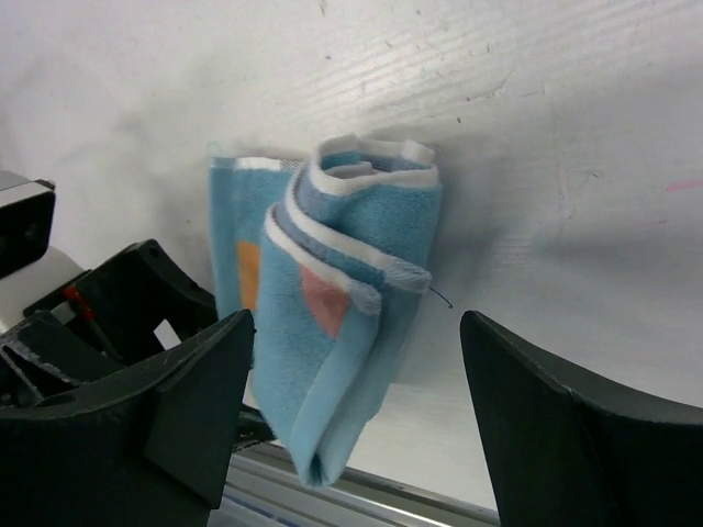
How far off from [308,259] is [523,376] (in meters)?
0.088

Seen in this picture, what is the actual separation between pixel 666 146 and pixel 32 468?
172 millimetres

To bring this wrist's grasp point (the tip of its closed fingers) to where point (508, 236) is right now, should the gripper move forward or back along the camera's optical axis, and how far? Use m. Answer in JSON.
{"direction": "forward", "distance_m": 0.025}

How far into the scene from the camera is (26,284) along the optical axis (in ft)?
0.695

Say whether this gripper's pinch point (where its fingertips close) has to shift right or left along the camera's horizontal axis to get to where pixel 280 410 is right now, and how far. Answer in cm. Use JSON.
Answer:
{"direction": "left", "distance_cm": 3.3}

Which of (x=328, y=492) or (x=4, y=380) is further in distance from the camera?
(x=328, y=492)

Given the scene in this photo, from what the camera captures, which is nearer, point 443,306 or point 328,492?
point 443,306

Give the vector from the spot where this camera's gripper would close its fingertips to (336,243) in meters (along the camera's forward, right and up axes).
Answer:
(0.003, -0.007, 0.027)

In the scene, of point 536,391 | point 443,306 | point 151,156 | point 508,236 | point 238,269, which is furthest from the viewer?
point 151,156

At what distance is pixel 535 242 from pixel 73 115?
344 millimetres

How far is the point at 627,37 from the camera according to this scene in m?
0.130

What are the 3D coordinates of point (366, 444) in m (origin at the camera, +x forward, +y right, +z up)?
(0.280, 0.004, -0.113)

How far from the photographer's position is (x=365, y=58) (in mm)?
179

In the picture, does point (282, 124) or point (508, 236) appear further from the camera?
point (282, 124)

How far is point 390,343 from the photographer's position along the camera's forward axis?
0.162m

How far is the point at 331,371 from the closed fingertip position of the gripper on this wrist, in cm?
2.9

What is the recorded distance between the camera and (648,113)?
0.439 feet

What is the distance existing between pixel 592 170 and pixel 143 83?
0.257m

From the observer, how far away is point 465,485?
0.802 ft

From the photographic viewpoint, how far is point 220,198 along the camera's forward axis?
0.241 metres

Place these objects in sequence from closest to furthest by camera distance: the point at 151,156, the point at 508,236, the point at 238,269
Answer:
the point at 508,236 → the point at 238,269 → the point at 151,156

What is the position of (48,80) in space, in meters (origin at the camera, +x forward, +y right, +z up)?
(0.325, -0.237, 0.145)

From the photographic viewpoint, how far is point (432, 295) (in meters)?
0.206

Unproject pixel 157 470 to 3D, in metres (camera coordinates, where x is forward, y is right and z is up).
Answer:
(0.080, -0.038, -0.037)

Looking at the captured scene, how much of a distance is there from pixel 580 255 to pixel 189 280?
22.2 centimetres

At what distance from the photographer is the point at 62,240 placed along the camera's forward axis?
1.402ft

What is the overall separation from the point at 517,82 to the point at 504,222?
52mm
